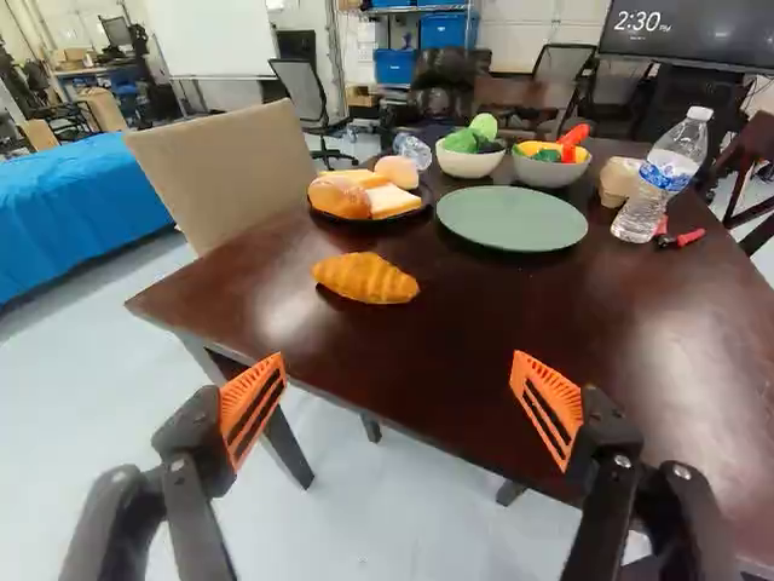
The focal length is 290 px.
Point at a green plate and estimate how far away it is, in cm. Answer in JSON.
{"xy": [514, 218], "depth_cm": 53.0}
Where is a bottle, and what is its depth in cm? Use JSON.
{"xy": [665, 176], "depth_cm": 38.2}
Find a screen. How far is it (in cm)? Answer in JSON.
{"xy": [695, 29], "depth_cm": 201.0}
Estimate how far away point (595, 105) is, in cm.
264.3
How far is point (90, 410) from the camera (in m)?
0.960
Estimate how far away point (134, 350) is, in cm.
116.0
